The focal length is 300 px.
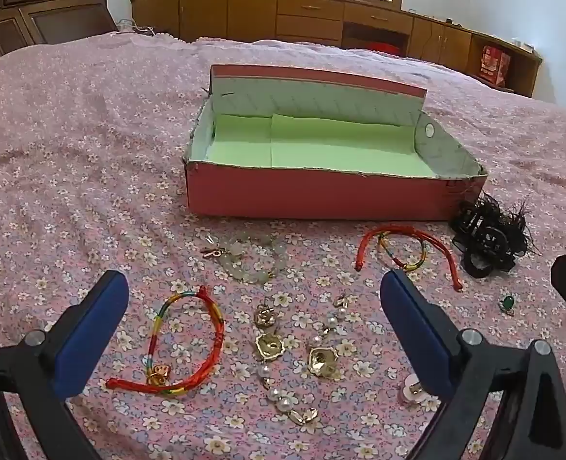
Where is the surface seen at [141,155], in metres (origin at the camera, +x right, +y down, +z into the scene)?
(-0.146, -0.075, 0.276)

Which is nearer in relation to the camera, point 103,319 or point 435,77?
point 103,319

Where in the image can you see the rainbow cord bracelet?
(186, 343)

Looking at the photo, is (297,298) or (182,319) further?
(297,298)

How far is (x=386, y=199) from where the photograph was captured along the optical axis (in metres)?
0.227

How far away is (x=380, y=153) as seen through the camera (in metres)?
0.342

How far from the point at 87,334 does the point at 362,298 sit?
16.4cm

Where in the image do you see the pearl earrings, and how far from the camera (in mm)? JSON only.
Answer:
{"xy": [271, 348], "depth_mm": 164}

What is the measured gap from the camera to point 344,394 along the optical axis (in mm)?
144

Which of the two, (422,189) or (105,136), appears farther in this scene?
(105,136)

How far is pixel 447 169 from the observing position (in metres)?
0.309

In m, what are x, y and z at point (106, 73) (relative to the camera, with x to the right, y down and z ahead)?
(-0.357, -0.313, 0.467)

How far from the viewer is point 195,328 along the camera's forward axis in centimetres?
16.6

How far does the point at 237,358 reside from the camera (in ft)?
0.518

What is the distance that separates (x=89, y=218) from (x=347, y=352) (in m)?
0.217

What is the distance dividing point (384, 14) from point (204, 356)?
249.8 cm

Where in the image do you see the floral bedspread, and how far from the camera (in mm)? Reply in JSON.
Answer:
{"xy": [14, 183], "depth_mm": 222}

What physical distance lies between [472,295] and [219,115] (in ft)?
1.054

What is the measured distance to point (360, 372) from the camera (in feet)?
0.502

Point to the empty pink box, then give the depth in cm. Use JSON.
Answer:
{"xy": [319, 198], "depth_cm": 22.2}

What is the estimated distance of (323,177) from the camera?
8.15 inches
